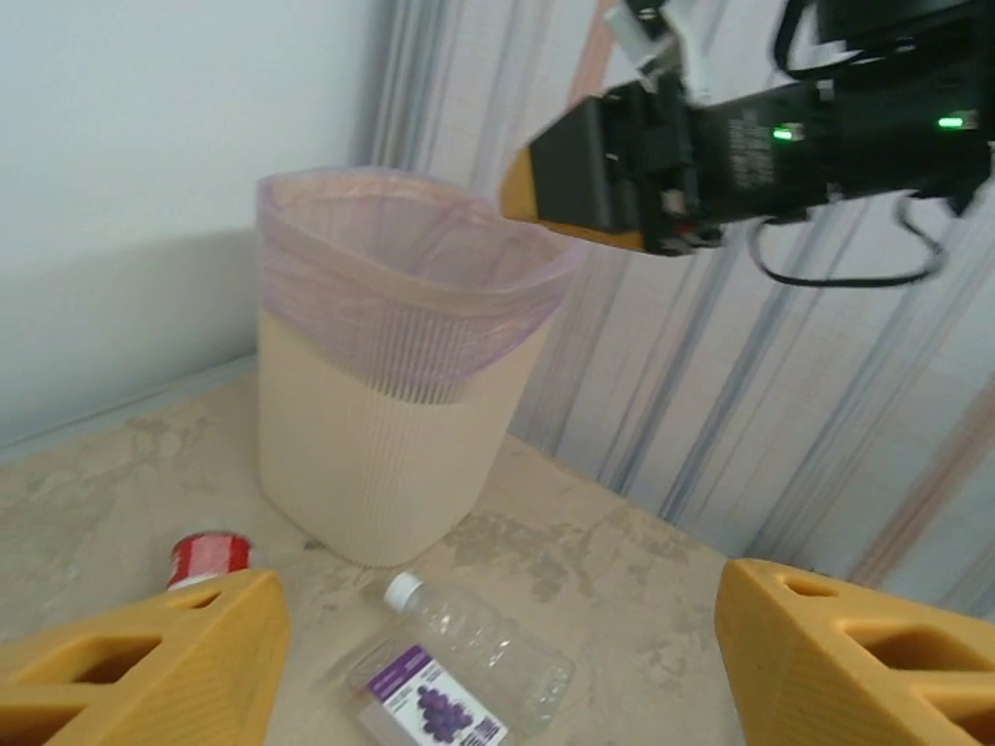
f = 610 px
What's the depth to the purple-labelled bottle?
[A] 69.9 cm [B] 45.9 cm
B
What's the actual width across the bin?
[A] 23.3 cm [B] 35.3 cm
A
How far do you reckon the purple-labelled bottle near (453, 670) is from the bin near (391, 421)?
[A] 12.4 cm [B] 7.9 cm [C] 5.0 cm [D] 19.5 cm
D
camera to the bin distance pls
[A] 46.9 cm [B] 87.6 cm [C] 163.5 cm [D] 25.1 cm
A
How long do you think the bin is?
[A] 37.3 cm [B] 7.1 cm [C] 12.4 cm [D] 21.5 cm
A
